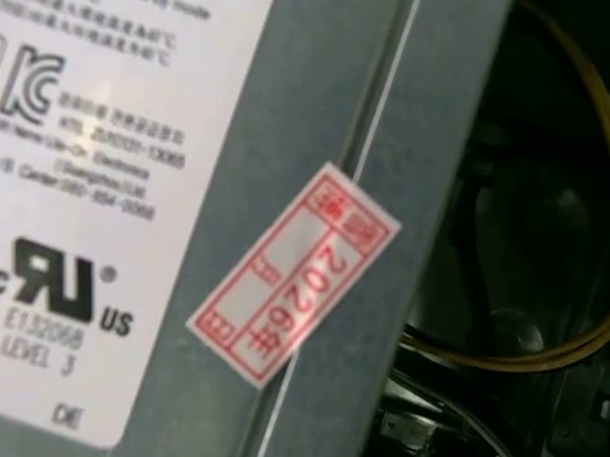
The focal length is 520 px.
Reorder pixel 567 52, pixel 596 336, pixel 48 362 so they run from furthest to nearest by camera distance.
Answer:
1. pixel 596 336
2. pixel 567 52
3. pixel 48 362

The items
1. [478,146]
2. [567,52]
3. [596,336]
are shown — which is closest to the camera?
[567,52]

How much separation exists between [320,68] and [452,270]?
0.546 feet

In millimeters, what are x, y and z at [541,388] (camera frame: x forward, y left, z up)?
(192, -86, -58)

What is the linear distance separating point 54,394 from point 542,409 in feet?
0.638

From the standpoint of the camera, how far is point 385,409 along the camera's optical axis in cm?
18.2

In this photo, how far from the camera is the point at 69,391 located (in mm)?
35

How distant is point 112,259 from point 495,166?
0.177 m

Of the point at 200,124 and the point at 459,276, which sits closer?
the point at 200,124

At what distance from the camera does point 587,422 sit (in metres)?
0.190

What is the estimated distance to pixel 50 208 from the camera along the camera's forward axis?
0.116 ft

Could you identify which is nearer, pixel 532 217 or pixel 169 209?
pixel 169 209

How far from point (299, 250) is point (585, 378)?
7.50 inches

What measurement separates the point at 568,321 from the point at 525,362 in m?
0.071

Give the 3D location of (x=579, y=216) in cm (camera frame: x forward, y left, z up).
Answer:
(19.5, -10.3, 0.5)

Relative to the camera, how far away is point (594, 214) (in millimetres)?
195

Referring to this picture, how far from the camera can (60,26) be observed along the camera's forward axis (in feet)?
0.115

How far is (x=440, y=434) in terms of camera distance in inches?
7.15

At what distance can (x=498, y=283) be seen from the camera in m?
0.194

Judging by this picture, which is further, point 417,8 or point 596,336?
point 596,336

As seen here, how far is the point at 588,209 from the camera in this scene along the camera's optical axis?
0.195 meters

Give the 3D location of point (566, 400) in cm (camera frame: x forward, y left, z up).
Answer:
(19.0, -9.4, -6.2)

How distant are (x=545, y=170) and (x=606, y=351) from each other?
6.9cm
